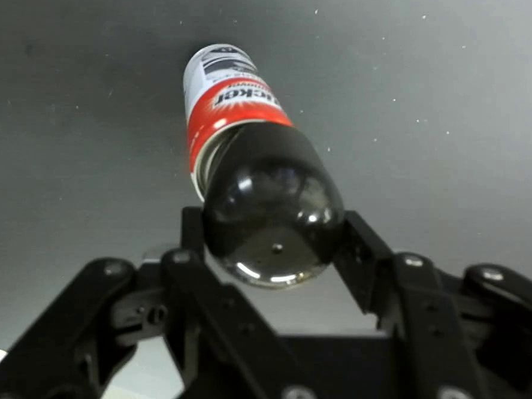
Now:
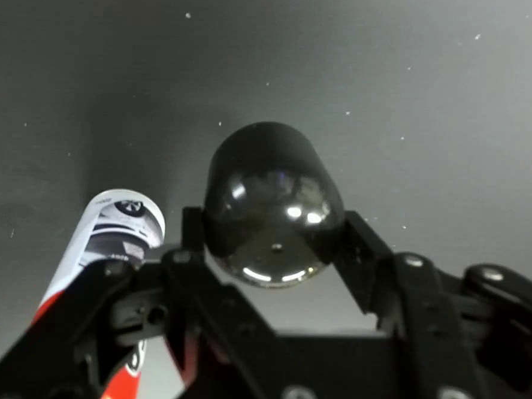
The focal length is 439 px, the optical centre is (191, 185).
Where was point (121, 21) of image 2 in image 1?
out of view
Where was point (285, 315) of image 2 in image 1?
hidden
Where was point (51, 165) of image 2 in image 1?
[162, 30]
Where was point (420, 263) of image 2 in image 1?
on the gripper
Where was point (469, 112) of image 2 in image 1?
[522, 30]
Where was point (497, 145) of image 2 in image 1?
out of view
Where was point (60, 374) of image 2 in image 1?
on the gripper
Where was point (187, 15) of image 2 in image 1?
out of view
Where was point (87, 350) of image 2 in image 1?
on the gripper
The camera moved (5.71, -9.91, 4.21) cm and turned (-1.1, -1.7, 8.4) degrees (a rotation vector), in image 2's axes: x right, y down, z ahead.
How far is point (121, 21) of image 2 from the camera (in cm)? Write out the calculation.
Match in image 1: out of view, so can't triangulate
Depth: about 22.3 cm
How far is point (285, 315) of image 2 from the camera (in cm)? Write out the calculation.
Match in image 1: hidden, so can't triangulate
Depth: about 31.9 cm
